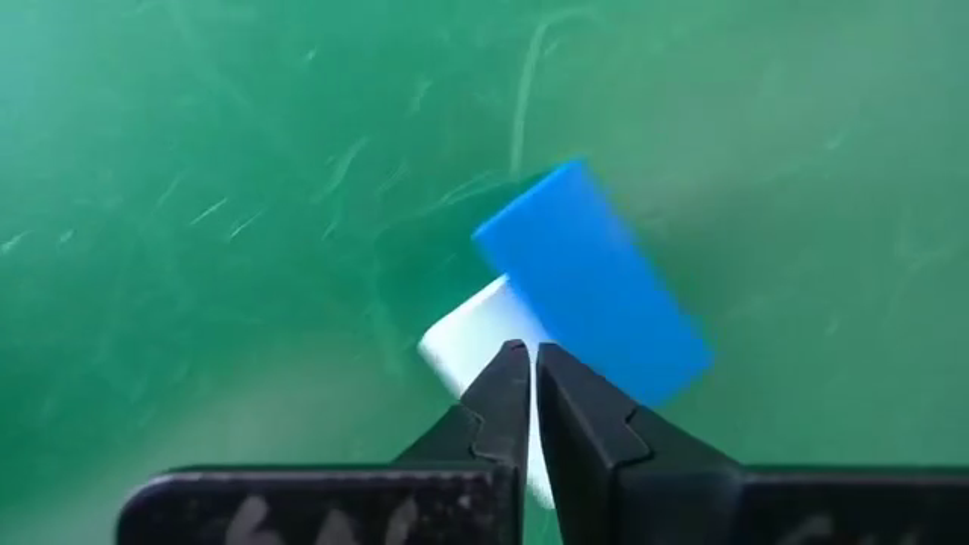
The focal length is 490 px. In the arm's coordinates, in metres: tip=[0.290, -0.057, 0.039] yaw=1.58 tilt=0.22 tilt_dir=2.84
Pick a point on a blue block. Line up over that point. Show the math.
Blue block: pixel (556, 241)
Spot straight below the gripper: (513, 321)
Gap right in the image ~ 0.006 m
Gap up in the image ~ 0.027 m
Image right, in the arm's axes = (cos(yaw), sin(yaw)) = (cos(1.58), sin(1.58)) = (-0.009, 1.000)
Image up, in the arm's axes = (-sin(yaw), cos(yaw)) = (-1.000, -0.009)
Move = gap right * image right + gap up * image up = 0.006 * (-0.009, 1.000) + 0.027 * (-1.000, -0.009) = (-0.027, 0.006) m
New position = tip + move = (0.290, -0.057) + (-0.027, 0.006) = (0.263, -0.051) m
Length of the move = sqrt((-0.027)**2 + 0.006**2) = 0.028 m
Lined up to begin with (within 0.02 m)? 0.028 >= 0.02, so no
